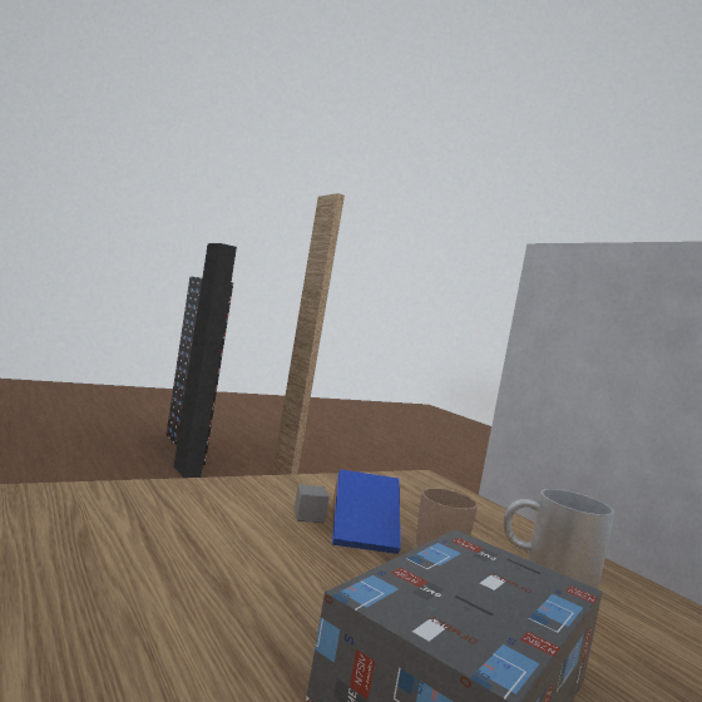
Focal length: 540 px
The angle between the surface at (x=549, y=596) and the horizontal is 0°.
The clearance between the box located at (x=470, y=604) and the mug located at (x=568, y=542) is 164mm.
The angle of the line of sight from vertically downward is 86°.
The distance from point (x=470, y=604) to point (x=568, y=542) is 284mm.
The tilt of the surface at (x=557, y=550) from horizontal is 90°.
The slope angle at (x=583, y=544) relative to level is 90°.
